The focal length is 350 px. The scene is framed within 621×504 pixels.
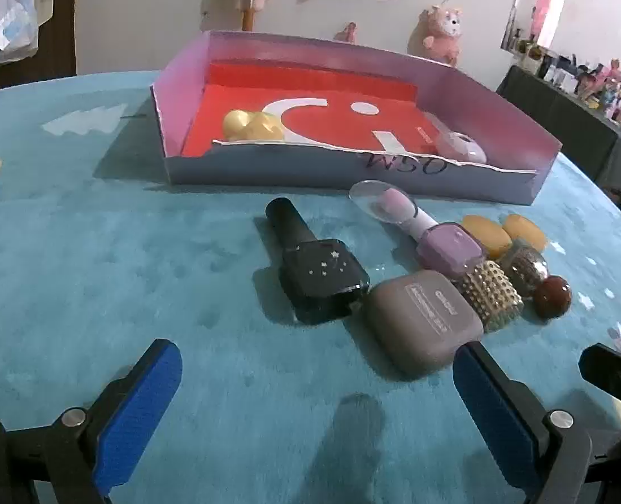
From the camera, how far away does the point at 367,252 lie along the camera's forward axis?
19.7 cm

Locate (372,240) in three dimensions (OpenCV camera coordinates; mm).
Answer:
(37, -7, 205)

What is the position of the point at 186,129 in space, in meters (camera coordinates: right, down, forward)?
(-0.102, -0.100, 0.260)

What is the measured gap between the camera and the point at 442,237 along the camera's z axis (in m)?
0.19

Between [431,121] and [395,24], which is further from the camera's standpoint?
[395,24]

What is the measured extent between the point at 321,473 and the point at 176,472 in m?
0.05

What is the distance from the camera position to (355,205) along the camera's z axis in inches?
8.96

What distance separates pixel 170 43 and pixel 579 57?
6.245ft

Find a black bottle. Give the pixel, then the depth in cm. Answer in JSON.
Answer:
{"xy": [313, 267], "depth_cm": 15.4}

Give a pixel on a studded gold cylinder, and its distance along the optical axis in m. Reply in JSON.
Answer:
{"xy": [491, 294], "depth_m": 0.158}

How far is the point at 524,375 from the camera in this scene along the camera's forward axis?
147 mm

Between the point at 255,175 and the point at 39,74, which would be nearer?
the point at 255,175

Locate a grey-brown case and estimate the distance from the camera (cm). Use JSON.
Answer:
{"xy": [423, 321], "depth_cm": 14.2}

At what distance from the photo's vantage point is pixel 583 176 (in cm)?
39.8

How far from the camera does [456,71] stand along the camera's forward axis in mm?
378

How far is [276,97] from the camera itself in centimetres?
35.1

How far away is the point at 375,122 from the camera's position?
34.6 cm

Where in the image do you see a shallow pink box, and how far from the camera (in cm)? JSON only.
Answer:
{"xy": [488, 112], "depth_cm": 32.9}

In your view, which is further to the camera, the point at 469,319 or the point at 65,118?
the point at 65,118

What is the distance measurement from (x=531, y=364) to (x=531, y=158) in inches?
8.35

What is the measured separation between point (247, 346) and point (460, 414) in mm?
97

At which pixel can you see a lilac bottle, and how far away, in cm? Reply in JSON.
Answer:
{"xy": [448, 248], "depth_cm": 18.3}
